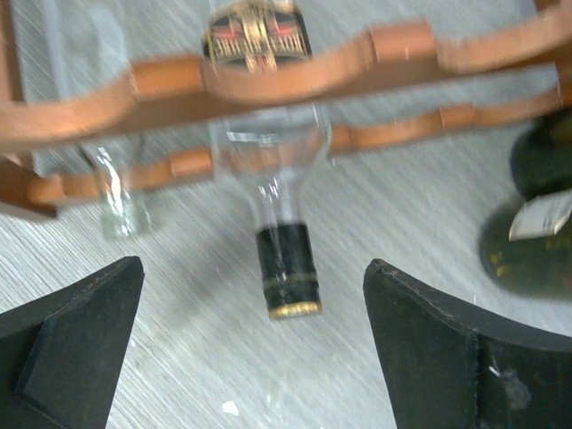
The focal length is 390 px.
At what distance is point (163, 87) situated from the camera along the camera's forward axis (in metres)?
0.127

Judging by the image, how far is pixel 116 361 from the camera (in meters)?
0.121

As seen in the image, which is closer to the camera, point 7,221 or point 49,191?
point 49,191

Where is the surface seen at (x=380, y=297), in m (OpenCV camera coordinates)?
(0.031, 0.028, 0.131)

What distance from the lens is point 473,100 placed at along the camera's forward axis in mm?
335

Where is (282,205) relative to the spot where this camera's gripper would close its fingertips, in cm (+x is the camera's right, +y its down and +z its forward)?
(1.2, -2.5, 5.8)

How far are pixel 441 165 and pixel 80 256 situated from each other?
11.25 inches

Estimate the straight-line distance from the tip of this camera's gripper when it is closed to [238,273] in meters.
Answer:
0.138

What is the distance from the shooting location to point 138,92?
123 mm

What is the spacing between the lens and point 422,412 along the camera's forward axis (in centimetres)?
9.9

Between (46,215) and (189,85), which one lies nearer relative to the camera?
(189,85)

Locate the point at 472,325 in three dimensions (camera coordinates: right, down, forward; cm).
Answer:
(3.9, 2.4, 8.5)

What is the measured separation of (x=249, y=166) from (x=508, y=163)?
9.34 inches

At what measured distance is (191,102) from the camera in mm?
141

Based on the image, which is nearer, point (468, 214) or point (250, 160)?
point (250, 160)

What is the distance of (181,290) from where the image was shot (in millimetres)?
274

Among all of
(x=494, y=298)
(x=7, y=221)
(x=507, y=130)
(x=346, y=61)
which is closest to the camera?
(x=346, y=61)

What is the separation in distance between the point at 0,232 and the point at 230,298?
17.1cm

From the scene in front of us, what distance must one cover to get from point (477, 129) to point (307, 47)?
0.581ft

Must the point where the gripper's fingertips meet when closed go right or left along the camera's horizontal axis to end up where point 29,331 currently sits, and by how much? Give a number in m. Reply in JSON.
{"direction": "left", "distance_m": 0.039}

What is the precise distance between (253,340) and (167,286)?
0.240ft

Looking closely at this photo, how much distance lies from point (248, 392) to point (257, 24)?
0.242m

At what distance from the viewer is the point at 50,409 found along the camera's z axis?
8.1 cm

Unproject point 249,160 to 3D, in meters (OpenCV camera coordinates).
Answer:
(-0.020, -0.029, 0.208)

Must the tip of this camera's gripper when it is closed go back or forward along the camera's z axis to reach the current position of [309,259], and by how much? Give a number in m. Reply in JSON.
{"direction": "forward", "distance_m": 0.054}

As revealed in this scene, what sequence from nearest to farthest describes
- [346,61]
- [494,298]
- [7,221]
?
[346,61]
[7,221]
[494,298]

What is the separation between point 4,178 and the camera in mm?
203
